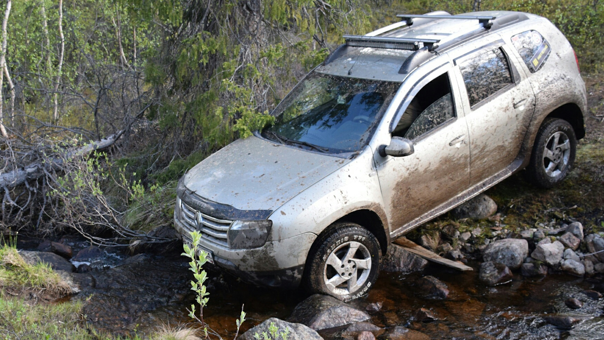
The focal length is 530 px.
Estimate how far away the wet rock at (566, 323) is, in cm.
477.3
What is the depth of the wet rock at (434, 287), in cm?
556.6
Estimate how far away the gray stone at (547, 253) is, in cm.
570.7
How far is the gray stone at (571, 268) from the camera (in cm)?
555.5
